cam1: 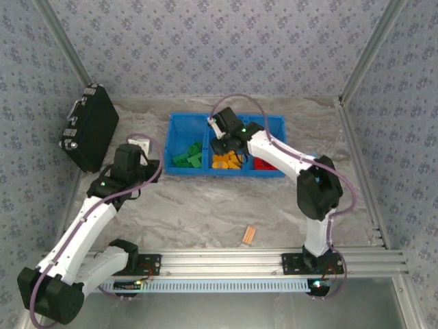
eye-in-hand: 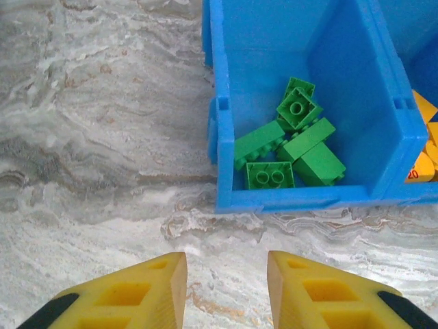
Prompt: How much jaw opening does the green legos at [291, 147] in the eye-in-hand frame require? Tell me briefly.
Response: Close to 0.8 inches.

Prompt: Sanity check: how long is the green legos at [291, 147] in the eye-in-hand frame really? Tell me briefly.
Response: It's 2.7 inches long.

